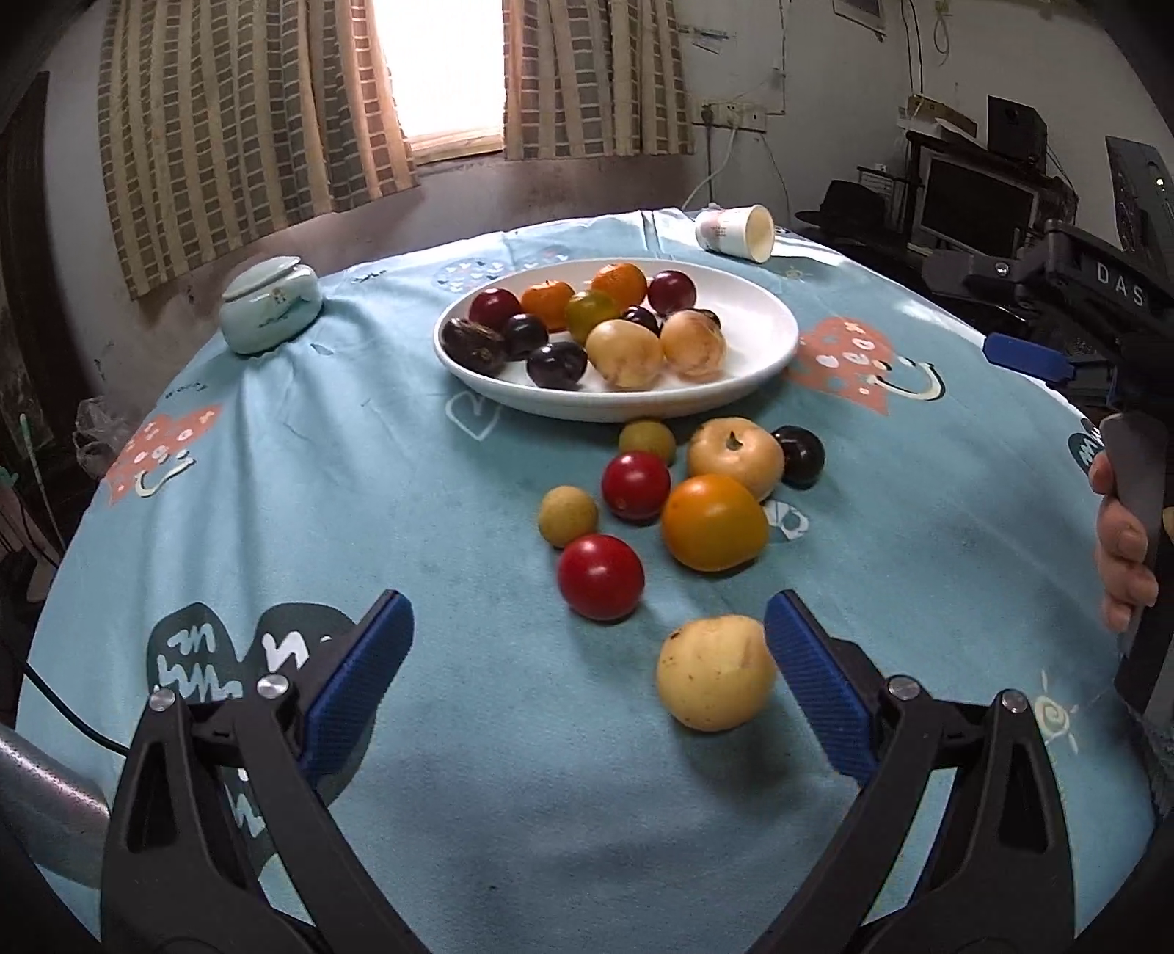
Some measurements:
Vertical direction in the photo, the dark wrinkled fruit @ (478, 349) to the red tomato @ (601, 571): down.
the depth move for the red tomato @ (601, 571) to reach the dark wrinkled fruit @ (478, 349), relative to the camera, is farther
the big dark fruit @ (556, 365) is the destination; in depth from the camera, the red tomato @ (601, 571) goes farther
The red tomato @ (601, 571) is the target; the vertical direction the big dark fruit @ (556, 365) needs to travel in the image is down.
